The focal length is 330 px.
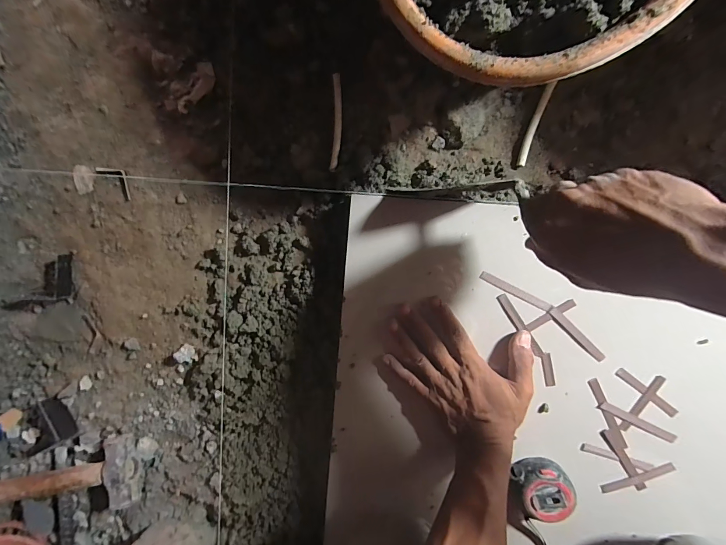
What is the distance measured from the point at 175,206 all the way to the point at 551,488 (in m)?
0.597

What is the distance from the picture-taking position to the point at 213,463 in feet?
1.679

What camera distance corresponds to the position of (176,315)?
0.499 m

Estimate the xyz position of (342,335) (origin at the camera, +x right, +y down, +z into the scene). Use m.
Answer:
(-0.025, 0.079, 0.415)

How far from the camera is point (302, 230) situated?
461 millimetres

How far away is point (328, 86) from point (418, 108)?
4.73 inches

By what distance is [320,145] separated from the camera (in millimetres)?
440

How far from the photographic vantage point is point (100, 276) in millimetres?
509

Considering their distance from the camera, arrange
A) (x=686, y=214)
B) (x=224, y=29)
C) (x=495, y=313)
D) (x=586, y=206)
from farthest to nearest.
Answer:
1. (x=224, y=29)
2. (x=495, y=313)
3. (x=586, y=206)
4. (x=686, y=214)

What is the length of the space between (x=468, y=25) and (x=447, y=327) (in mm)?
280

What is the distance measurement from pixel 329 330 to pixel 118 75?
0.460m

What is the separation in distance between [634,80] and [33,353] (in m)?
0.931

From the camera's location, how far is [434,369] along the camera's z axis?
1.249 ft

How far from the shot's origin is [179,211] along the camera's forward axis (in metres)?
0.486

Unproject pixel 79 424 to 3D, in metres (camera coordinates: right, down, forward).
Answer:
(-0.458, 0.245, 0.536)

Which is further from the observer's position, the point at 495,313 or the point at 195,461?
the point at 195,461

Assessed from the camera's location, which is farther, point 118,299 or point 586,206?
point 118,299

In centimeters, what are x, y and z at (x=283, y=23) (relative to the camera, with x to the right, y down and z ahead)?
(-10.1, -31.3, 41.7)

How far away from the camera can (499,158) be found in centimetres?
41.3

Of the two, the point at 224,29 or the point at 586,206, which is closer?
the point at 586,206

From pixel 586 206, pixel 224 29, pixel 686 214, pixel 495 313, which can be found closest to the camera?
pixel 686 214

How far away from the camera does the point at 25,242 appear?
52.0 cm

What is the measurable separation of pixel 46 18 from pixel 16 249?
337mm
